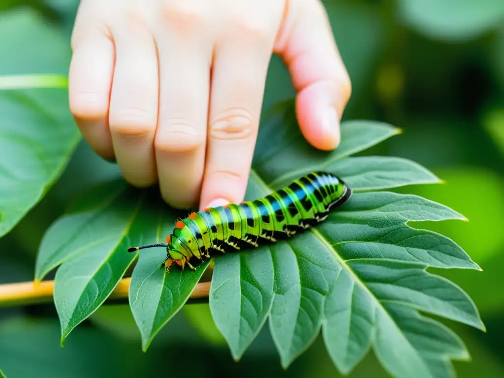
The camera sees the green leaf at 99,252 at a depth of 22.4 centimetres.
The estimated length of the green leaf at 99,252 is 5.5 centimetres.
